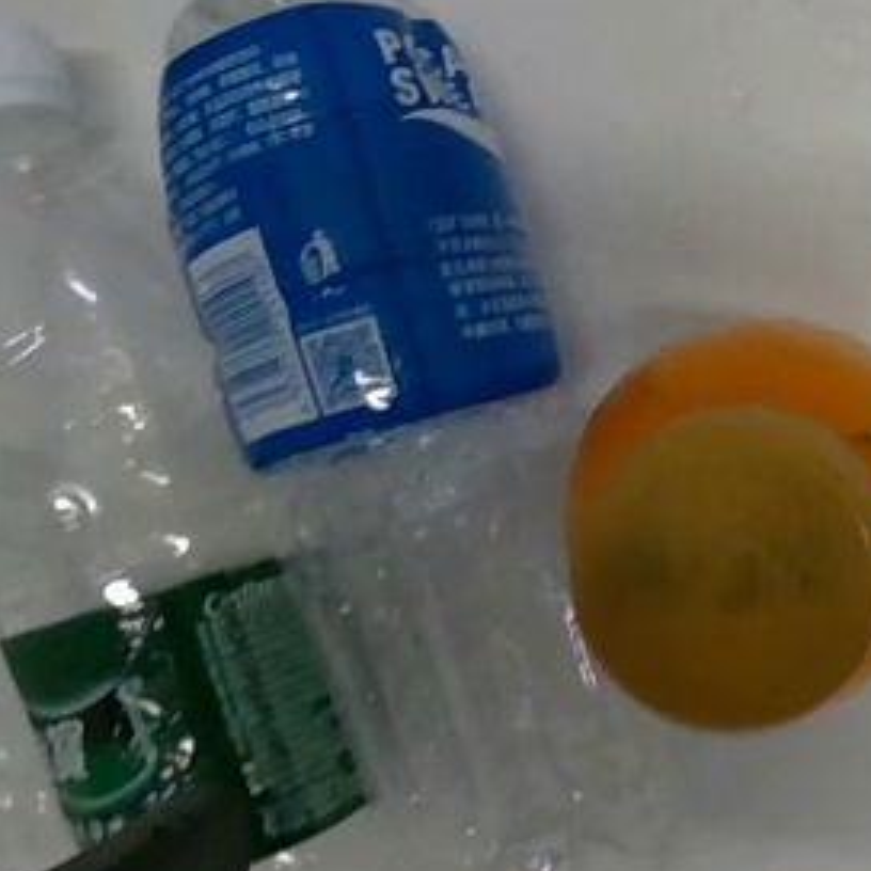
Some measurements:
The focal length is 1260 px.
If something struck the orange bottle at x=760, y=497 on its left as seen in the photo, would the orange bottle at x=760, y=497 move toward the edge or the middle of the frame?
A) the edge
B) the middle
A) the edge
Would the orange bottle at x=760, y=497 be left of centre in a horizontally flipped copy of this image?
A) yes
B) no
A) yes
